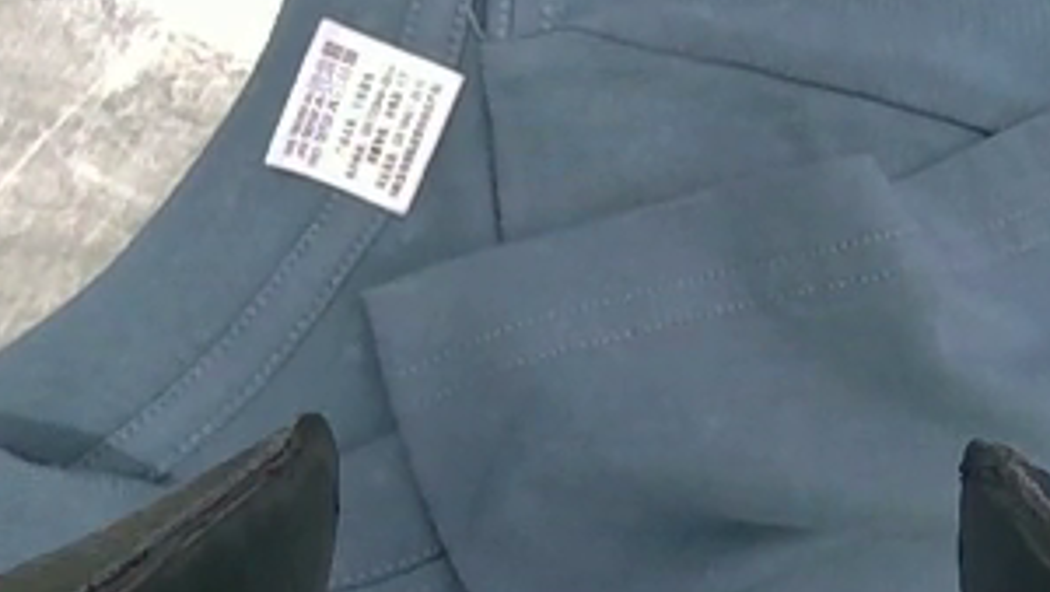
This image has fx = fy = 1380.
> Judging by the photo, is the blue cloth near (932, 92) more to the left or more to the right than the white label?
Right
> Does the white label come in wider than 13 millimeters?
Yes
